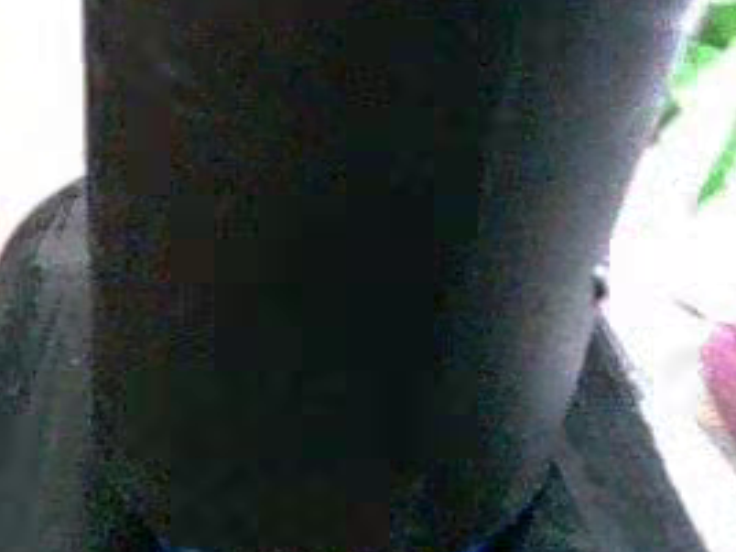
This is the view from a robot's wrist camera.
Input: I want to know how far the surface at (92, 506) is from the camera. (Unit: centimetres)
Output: Depth: 6.0 centimetres.
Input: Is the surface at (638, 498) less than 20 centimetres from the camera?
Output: Yes
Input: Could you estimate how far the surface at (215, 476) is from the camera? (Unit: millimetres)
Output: Around 58 millimetres.
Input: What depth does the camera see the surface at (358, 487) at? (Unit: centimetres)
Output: Somewhere near 5.8 centimetres.
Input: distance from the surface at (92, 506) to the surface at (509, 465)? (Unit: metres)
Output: Around 0.022 metres.
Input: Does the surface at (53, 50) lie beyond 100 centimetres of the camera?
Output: No
